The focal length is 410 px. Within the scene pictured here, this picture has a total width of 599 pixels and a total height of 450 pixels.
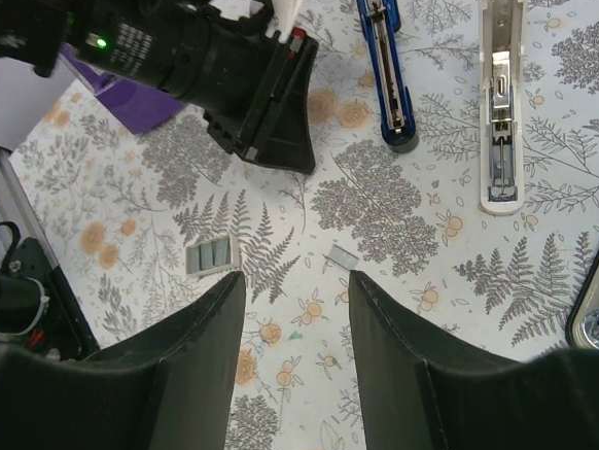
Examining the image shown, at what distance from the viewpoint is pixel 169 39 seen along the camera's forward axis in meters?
0.24

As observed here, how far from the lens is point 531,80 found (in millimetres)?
323

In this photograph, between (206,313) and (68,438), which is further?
(206,313)

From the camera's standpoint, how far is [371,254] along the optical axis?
0.33 m

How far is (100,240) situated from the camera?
1.539 feet

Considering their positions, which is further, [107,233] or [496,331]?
[107,233]

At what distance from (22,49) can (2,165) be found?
52.5cm

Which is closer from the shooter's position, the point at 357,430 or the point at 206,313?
the point at 206,313

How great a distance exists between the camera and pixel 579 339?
250 mm

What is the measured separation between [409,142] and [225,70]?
15.3 cm

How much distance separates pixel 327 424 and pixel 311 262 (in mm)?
129

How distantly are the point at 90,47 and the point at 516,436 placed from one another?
0.846 ft

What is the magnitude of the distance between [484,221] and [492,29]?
0.14 metres

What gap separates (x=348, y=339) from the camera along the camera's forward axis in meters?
0.32

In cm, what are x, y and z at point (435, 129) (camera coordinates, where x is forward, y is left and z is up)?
(34.3, -11.6, 8.1)

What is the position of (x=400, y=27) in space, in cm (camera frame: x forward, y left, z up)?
(39.0, -9.8, 19.1)

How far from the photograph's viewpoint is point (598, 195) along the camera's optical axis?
27.9 cm

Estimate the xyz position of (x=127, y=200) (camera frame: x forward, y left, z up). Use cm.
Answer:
(47.2, 20.1, 2.9)

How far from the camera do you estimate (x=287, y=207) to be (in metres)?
0.38

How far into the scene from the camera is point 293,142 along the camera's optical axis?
0.34m

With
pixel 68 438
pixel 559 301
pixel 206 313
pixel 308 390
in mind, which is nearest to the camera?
pixel 68 438

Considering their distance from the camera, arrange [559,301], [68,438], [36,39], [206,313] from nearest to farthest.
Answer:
1. [68,438]
2. [206,313]
3. [36,39]
4. [559,301]

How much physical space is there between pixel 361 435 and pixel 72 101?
581 millimetres
